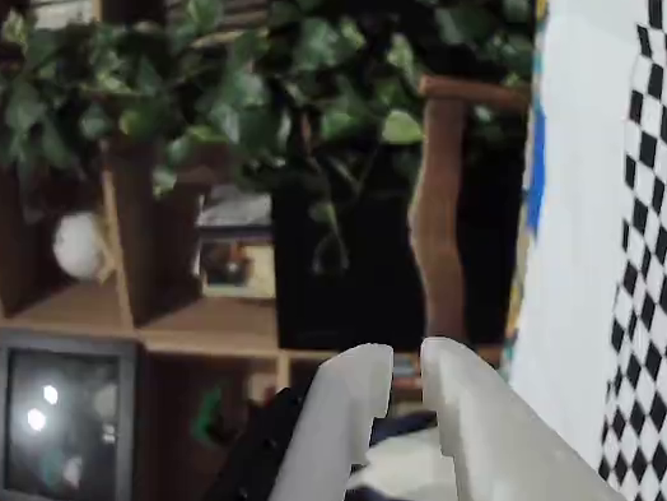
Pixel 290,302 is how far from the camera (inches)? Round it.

51 inches.

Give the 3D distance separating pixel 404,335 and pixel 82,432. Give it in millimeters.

793 millimeters.

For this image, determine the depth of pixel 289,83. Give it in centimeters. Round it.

98 centimeters.

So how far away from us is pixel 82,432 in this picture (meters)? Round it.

1.50 meters.

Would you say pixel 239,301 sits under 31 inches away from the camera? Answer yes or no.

No.

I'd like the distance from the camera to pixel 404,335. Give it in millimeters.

1349 millimeters.

